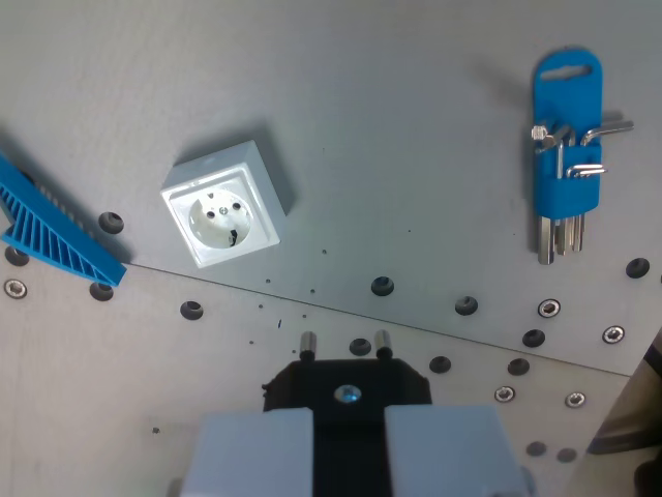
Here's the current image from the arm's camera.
<question>From the camera, how far is the point at (613, 140) in millimeters?</question>
<answer>441</answer>
<question>Give me the depth of the white square plastic socket located at (222, 208). I need it in millimeters.</question>
<answer>426</answer>
<question>I'd like to know how much farther the point at (147, 469) is than the flat grey metal table located at (414, 124) from where the camera is. I need it in millimeters.</question>
<answer>146</answer>
<question>Checking: how far is the point at (648, 396) from my camera right now in millimeters?</question>
<answer>1461</answer>
<question>How far off is the flat grey metal table located at (414, 124) from the white square plastic socket located at (222, 208) in millimeters?</question>
<answer>142</answer>
<question>Tell me which of the point at (591, 55) and the point at (124, 397) sits nearer to the lens.</question>
<answer>point at (591, 55)</answer>
